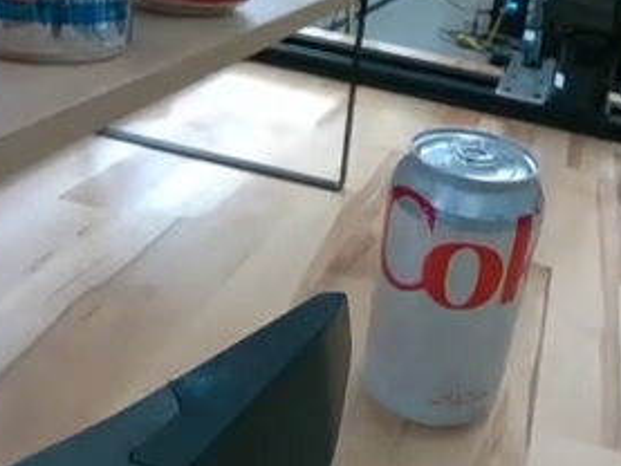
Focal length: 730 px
excess range of the point at 413,404 relative to the shelf located at 88,99 - 0.081 m
the point at 570,256 range from camera - 0.474 m
nearest pick (the point at 261,249, the point at 619,198) - the point at 261,249
the point at 613,101 z-depth - 0.713 m
distance from camera to the point at 288,429 - 0.084 m
the point at 445,220 z-depth - 0.275 m
distance the shelf located at 88,99 to the point at 570,256 - 0.342 m
